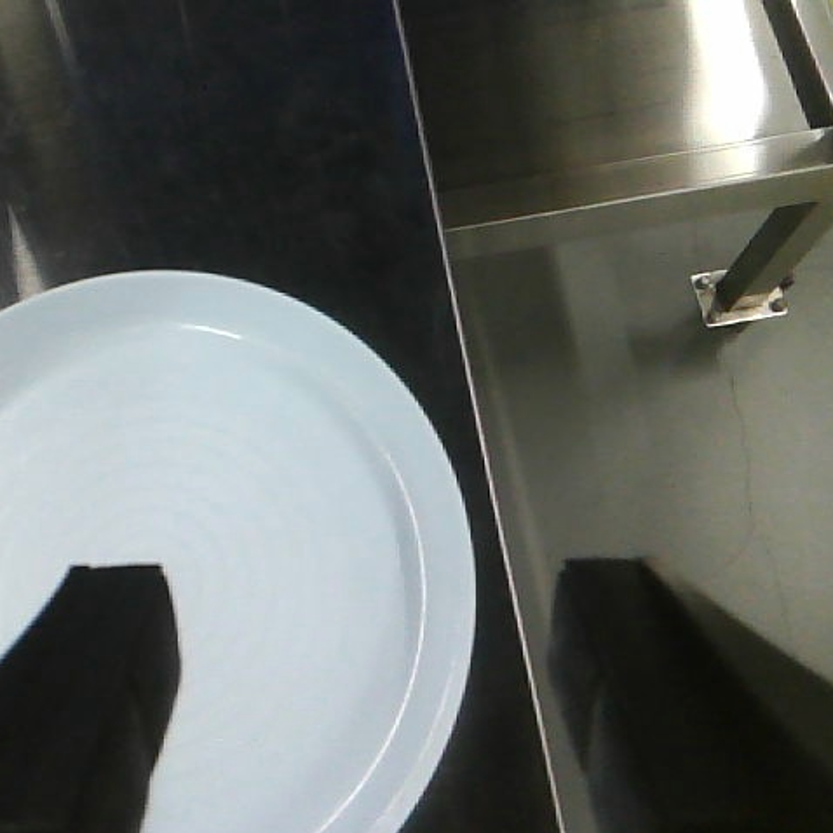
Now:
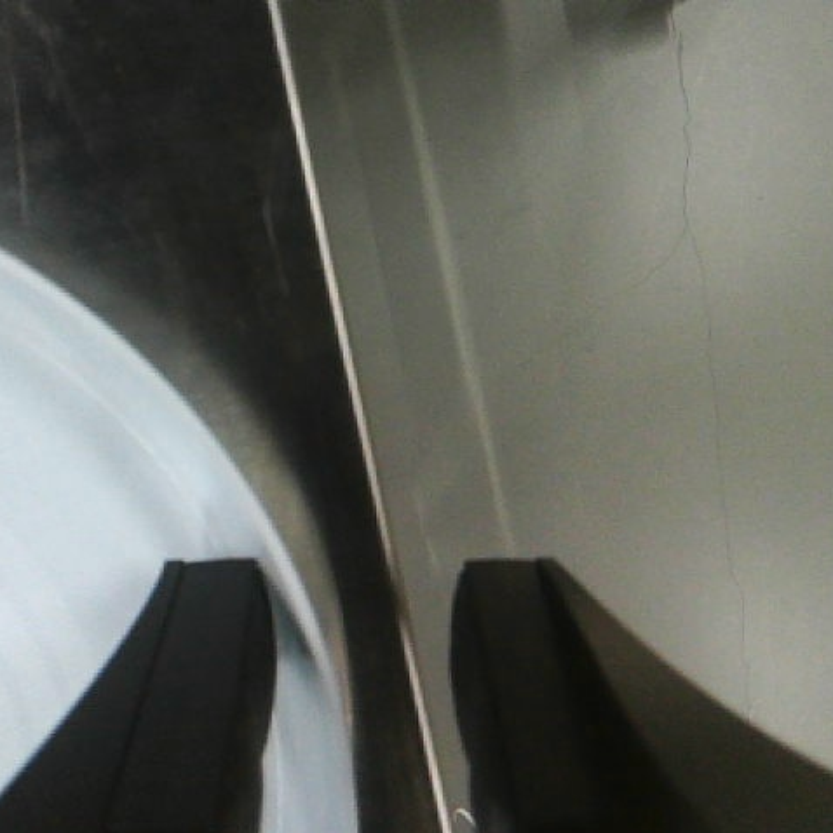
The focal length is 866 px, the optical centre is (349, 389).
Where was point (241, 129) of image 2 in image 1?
[424, 294]
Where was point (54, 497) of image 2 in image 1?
[325, 452]
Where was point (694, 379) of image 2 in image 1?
hidden
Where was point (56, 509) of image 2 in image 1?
[325, 458]
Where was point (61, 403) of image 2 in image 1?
[333, 407]
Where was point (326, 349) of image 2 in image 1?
[461, 386]
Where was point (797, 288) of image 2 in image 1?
out of view
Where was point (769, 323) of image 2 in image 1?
out of view
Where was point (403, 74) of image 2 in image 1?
[494, 389]
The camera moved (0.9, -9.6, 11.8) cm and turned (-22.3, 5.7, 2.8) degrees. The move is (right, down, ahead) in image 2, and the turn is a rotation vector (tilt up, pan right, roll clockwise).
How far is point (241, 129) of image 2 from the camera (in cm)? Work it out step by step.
Same point in image 1: (424, 294)
Lens distortion: small
Corrected for the turn = (424, 294) rotated by (22.3, -5.7, -2.8) degrees = (326, -83)
Parallax in y = -83 - 129 = -212 px
Pixels from centre = -83 - 389 = -472 px
Depth = (focal length * move down - pixels from centre * move ahead) / parallax = (866 * (-9.6) - (-472) * 11.8) / (-212) = (-8313.6 - (-5569.6)) / (-212) = -2744 / (-212) = 12.9 cm
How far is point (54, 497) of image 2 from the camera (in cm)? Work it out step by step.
Same point in image 1: (325, 452)
Lens distortion: small
Corrected for the turn = (325, 452) rotated by (22.3, -5.7, -2.8) degrees = (228, 108)
Parallax in y = 108 - 497 = -389 px
Pixels from centre = 108 - 389 = -281 px
Depth = (focal length * move down - pixels from centre * move ahead) / parallax = (866 * (-9.6) - (-281) * 11.8) / (-389) = (-8313.6 - (-3315.8)) / (-389) = -4997.8 / (-389) = 12.8 cm
